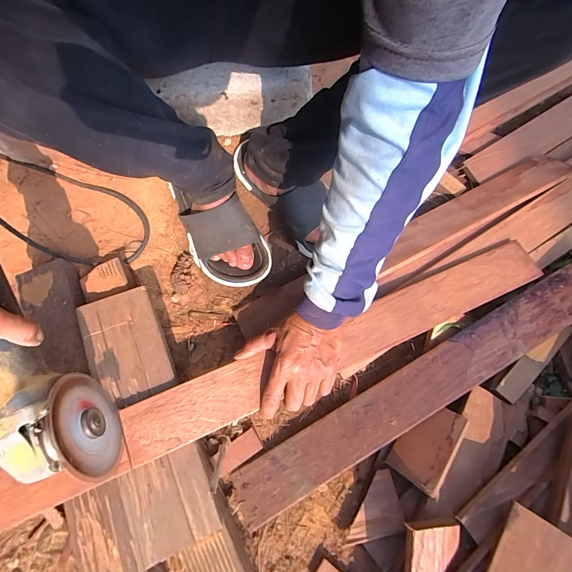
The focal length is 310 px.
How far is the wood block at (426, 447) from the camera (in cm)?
39.2
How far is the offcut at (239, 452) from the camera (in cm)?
40.2
